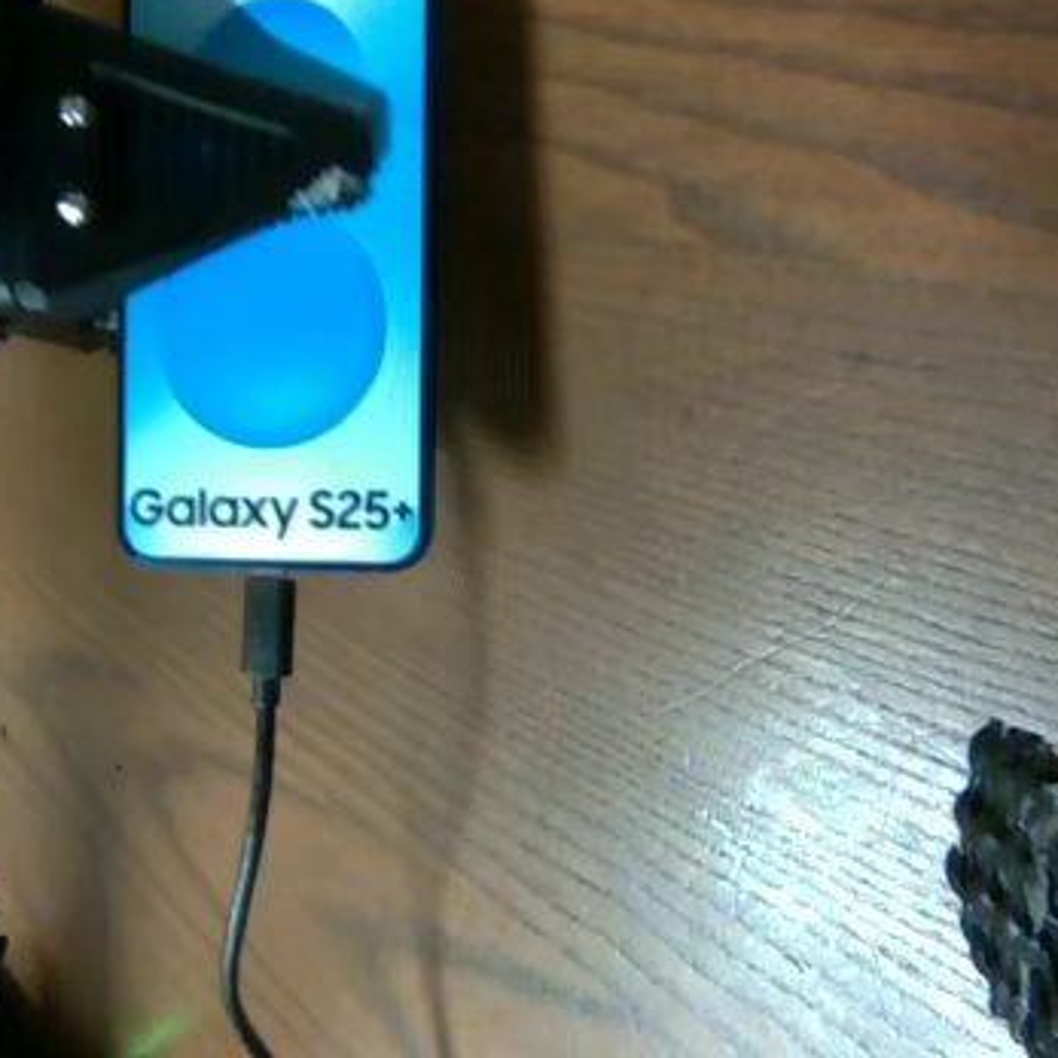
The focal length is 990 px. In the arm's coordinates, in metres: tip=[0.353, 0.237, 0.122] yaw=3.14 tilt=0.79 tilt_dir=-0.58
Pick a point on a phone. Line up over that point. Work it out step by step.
Phone: at (278, 339)
Where the gripper would land: (875, 666)
Error right in the picture ~ -0.113 m
Error up in the picture ~ 0.068 m
Picture right, in the arm's axes = (cos(yaw), sin(yaw)) = (cos(3.14), sin(3.14)) = (-1.000, 0.002)
Picture up, in the arm's axes = (-sin(yaw), cos(yaw)) = (-0.002, -1.000)
Move = error right * picture right + error up * picture up = -0.113 * (-1.000, 0.002) + 0.068 * (-0.002, -1.000) = (0.113, -0.068) m
Target = tip + move = (0.353, 0.237) + (0.113, -0.068) = (0.466, 0.169) m
Distance to move = sqrt(0.113**2 + (-0.068)**2) = 0.132 m
Lined up before the move (within 0.02 m)? 0.132 >= 0.02, so no
